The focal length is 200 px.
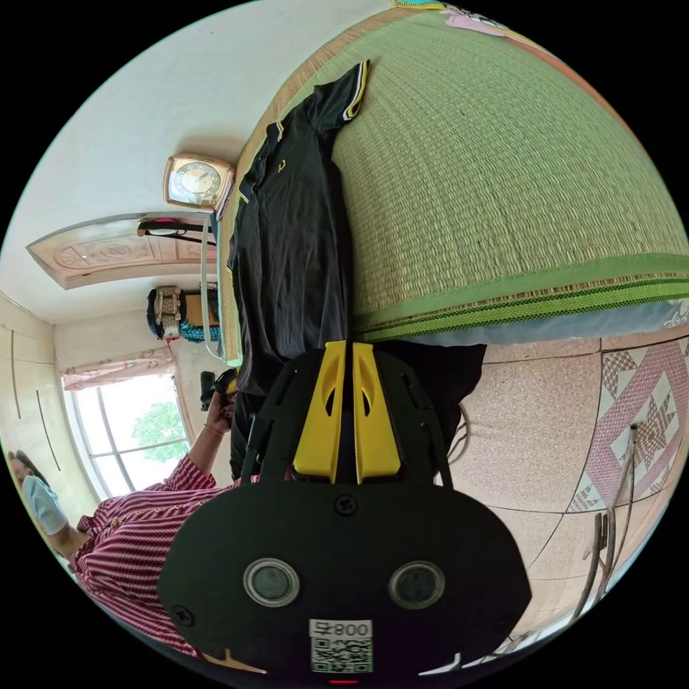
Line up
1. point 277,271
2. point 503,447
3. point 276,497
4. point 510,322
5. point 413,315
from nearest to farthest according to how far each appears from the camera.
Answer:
point 276,497 < point 510,322 < point 413,315 < point 277,271 < point 503,447

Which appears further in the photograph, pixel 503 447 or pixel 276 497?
pixel 503 447

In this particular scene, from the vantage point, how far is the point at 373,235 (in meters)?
0.20

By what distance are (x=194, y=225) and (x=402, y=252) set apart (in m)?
1.50

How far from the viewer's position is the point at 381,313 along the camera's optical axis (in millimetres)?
203

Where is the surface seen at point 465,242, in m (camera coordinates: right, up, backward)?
(0.097, 0.089, -0.136)

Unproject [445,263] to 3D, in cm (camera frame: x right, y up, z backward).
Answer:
(8.4, 7.5, -15.1)

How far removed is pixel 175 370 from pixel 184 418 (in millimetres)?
773

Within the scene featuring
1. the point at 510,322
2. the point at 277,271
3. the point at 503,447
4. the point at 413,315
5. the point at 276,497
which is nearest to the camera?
the point at 276,497

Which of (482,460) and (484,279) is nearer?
(484,279)

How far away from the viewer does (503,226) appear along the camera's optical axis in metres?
0.11

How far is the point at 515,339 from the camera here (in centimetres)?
14.2

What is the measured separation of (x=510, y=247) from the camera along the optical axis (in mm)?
110

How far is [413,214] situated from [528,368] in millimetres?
657

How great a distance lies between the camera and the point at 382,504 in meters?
0.04

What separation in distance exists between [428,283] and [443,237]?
0.04 m

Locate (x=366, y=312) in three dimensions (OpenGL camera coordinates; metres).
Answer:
(0.020, 0.042, -0.217)

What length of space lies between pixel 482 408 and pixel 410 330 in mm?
675

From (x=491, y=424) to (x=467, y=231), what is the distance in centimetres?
74.6

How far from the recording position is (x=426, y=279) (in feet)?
0.54

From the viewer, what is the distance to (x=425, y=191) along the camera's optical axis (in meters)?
0.15

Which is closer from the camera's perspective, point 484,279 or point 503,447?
point 484,279

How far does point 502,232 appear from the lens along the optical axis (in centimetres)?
11.1
